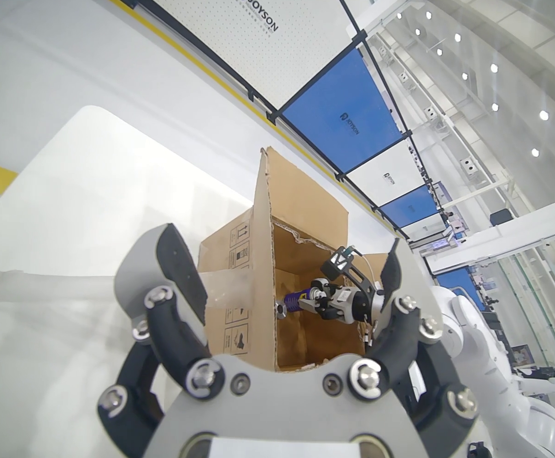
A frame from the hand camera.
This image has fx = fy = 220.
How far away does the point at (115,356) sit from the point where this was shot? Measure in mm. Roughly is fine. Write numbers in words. two hundred eighty-three millimetres
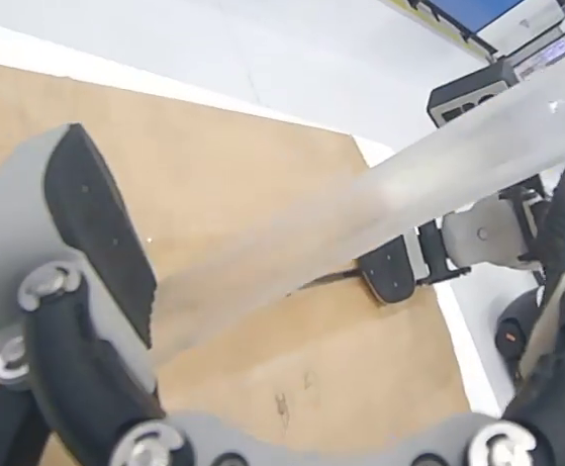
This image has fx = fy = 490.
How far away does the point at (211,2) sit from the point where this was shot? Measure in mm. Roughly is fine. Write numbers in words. one thousand seven hundred seventy-five millimetres
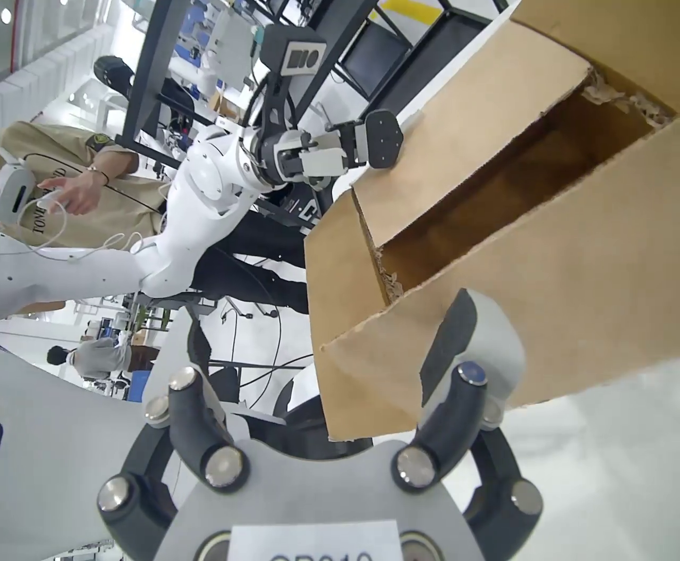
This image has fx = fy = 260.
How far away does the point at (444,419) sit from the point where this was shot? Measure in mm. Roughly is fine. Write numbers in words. sixty-five millimetres
